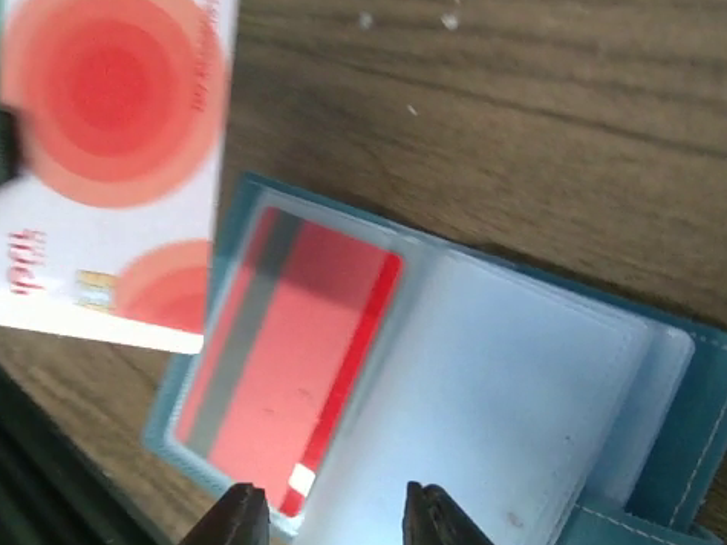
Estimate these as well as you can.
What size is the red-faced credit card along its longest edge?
approximately 3.3 inches
